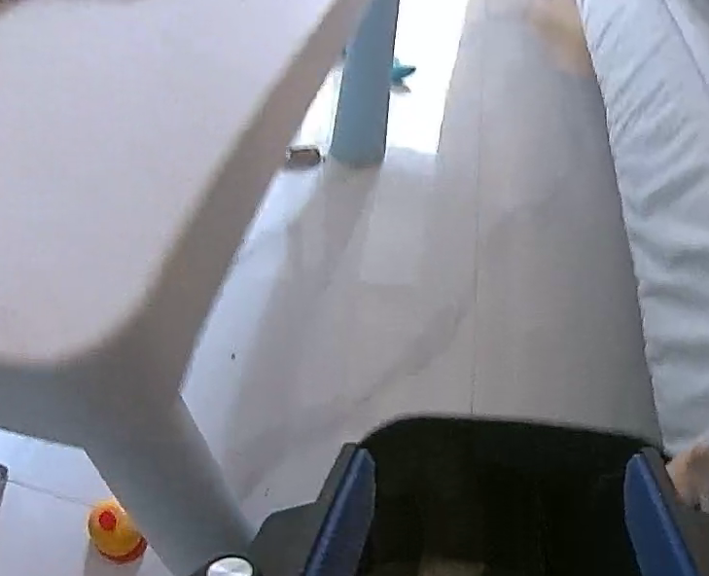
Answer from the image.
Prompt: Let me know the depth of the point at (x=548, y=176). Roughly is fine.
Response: 94 cm from the camera.

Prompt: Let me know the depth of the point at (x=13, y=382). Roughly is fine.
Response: 15 cm from the camera.

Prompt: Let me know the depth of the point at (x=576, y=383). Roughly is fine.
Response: 68 cm from the camera.

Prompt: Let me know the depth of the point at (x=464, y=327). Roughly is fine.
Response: 73 cm from the camera.

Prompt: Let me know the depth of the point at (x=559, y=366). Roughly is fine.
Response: 70 cm from the camera.

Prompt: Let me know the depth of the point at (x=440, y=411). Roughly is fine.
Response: 66 cm from the camera.

